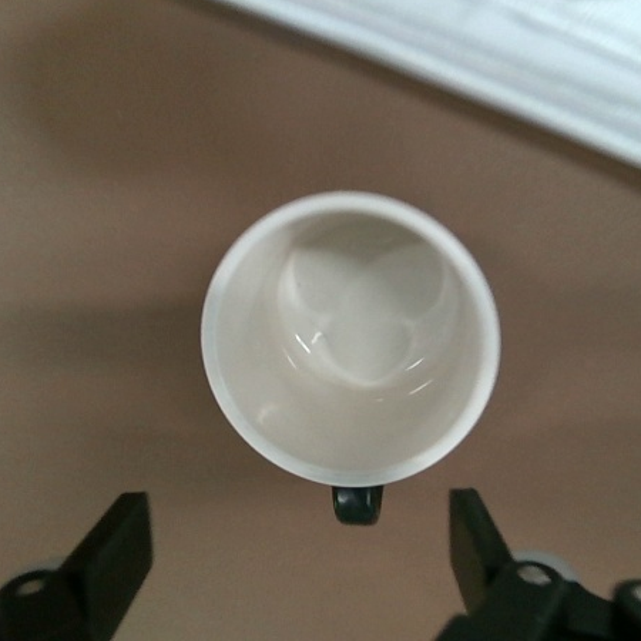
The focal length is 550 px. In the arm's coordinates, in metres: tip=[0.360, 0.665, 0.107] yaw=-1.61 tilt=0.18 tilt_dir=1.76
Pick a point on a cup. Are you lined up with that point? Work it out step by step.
Cup: pixel (352, 324)
Spot straight below the gripper: (316, 470)
Offset right in the picture ≈ 0.004 m
Offset up in the picture ≈ 0.037 m
Picture right, in the arm's axes = (cos(yaw), sin(yaw)) = (cos(-1.61), sin(-1.61)) = (-0.039, -0.999)
Picture up, in the arm's axes = (-sin(yaw), cos(yaw)) = (0.999, -0.039)
Move = offset right · picture right + offset up · picture up = 0.004 · (-0.039, -0.999) + 0.037 · (0.999, -0.039) = (0.037, -0.005) m
Target = tip + move = (0.360, 0.665) + (0.037, -0.005) = (0.397, 0.660) m
Distance to move = √(0.037² + (-0.005)²) = 0.037 m
Lined up (within 0.02 m)? 0.037 ≥ 0.02, so no
